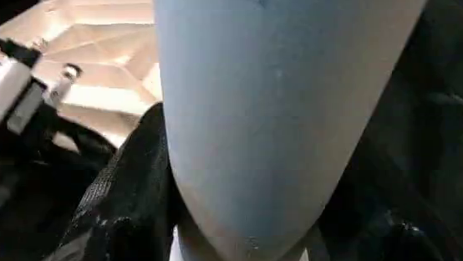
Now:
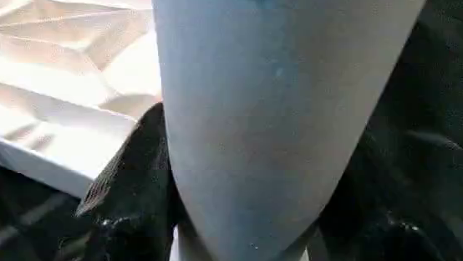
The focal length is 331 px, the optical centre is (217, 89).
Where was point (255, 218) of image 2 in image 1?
on the gripper
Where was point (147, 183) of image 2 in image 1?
on the gripper
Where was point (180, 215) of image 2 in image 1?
on the gripper
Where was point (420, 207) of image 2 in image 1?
on the gripper
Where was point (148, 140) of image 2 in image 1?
on the gripper
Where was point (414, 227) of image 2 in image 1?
on the gripper
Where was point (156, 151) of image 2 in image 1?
on the gripper
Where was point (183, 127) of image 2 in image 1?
on the gripper
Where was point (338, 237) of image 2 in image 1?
on the gripper
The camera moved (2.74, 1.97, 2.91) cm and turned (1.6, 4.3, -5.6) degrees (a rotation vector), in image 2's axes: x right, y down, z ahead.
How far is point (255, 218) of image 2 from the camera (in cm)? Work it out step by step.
Same point in image 1: it moves with the camera, so can't triangulate
Estimated depth ≈ 6.8 cm
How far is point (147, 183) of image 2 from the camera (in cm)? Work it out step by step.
Same point in image 1: it moves with the camera, so can't triangulate
Estimated depth ≈ 6.4 cm
